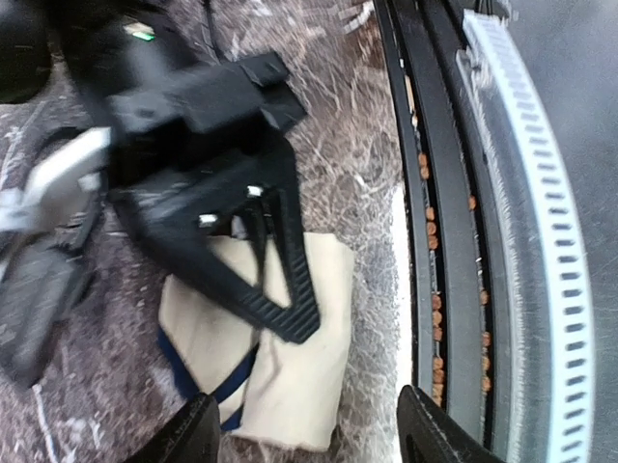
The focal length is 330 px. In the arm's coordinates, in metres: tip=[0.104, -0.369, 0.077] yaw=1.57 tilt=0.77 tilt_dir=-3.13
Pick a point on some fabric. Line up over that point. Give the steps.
Fabric: at (273, 385)
Going straight down, the gripper lands at: (310, 392)
Gap right in the picture ≈ -0.016 m
Gap up in the picture ≈ 0.003 m
Picture right, in the arm's axes = (cos(yaw), sin(yaw)) = (cos(1.57), sin(1.57)) = (0.001, 1.000)
Picture up, in the arm's axes = (-sin(yaw), cos(yaw)) = (-1.000, 0.001)
Move = gap right × picture right + gap up × picture up = -0.016 × (0.001, 1.000) + 0.003 × (-1.000, 0.001) = (-0.003, -0.016) m
Target = tip + move = (0.104, -0.369) + (-0.003, -0.016) = (0.101, -0.385) m
Length of the move = √((-0.003)² + (-0.016)²) = 0.016 m
Lined up before moving (within 0.02 m)? 0.016 < 0.02, so yes
